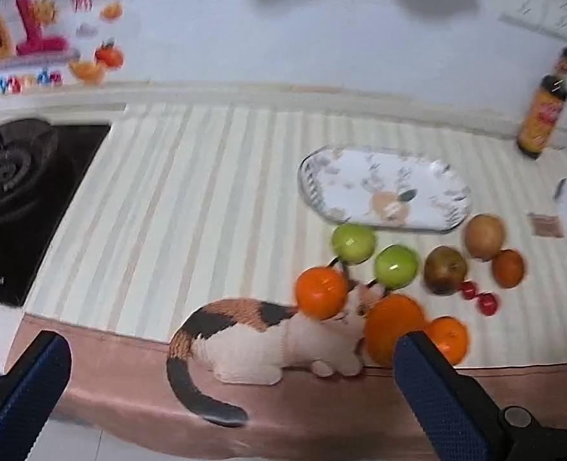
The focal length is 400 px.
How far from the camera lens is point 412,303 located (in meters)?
0.418

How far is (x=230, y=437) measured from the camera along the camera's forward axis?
1.265ft

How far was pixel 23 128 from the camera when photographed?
585mm

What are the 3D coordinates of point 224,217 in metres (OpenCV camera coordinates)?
(-0.083, -0.018, 0.552)

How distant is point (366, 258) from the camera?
1.646 ft

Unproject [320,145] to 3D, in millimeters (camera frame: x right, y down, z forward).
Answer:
(64, -142, 652)

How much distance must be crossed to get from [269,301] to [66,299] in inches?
10.54

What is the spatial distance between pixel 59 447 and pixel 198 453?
2.948 ft

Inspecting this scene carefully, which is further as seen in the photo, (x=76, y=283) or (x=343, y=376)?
(x=76, y=283)

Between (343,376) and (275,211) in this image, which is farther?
(275,211)

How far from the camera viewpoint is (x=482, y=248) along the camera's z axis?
1.629ft

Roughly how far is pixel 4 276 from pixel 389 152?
0.639 metres

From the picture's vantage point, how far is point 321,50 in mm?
607

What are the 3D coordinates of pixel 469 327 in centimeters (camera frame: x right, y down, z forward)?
(24.8, 12.7, 46.6)

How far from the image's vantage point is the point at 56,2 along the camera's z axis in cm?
51.5

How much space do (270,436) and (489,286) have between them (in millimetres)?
359

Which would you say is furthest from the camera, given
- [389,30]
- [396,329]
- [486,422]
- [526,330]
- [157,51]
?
[157,51]

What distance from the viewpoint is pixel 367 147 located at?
653 millimetres

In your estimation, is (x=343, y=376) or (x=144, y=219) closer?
(x=343, y=376)

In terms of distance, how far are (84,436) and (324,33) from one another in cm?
124.2

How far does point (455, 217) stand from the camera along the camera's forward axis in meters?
0.559

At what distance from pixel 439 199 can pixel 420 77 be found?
22.4 cm

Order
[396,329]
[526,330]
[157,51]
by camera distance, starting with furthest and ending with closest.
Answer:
[157,51] → [526,330] → [396,329]
